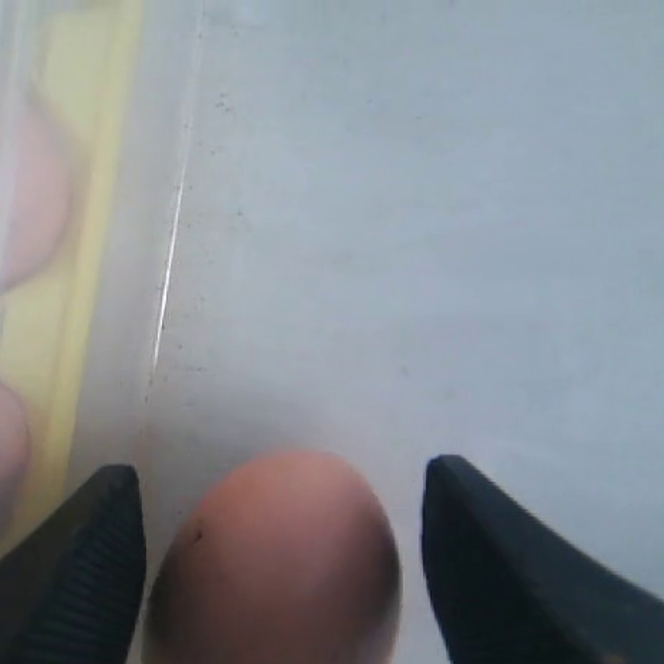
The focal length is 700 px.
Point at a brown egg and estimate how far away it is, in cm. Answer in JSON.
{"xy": [277, 591], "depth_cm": 9.3}
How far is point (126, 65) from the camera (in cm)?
13.5
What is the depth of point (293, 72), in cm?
14.3
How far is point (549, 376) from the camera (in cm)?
13.6
